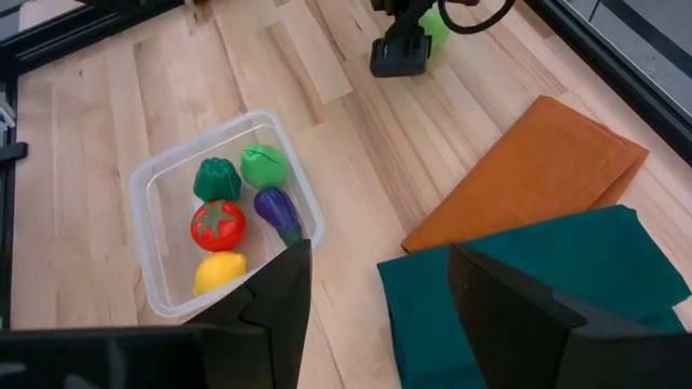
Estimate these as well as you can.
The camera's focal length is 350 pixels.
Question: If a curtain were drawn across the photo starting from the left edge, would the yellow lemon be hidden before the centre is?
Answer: yes

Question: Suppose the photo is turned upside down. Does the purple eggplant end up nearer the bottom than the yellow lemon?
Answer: yes

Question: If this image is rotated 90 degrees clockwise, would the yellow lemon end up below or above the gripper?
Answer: above

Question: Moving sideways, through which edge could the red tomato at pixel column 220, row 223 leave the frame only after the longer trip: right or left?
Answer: right

